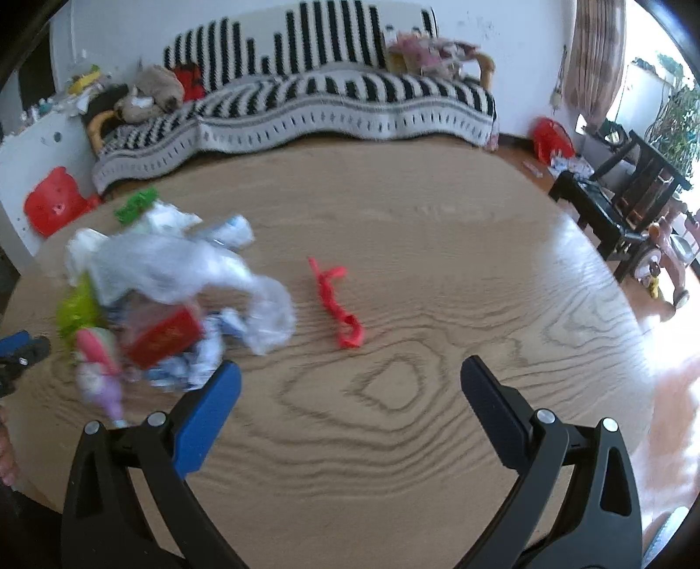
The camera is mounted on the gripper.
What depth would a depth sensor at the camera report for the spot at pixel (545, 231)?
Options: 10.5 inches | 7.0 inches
10.5 inches
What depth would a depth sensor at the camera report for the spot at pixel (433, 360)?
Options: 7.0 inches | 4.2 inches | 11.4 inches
7.0 inches
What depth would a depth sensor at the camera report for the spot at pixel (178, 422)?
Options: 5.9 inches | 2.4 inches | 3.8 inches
2.4 inches
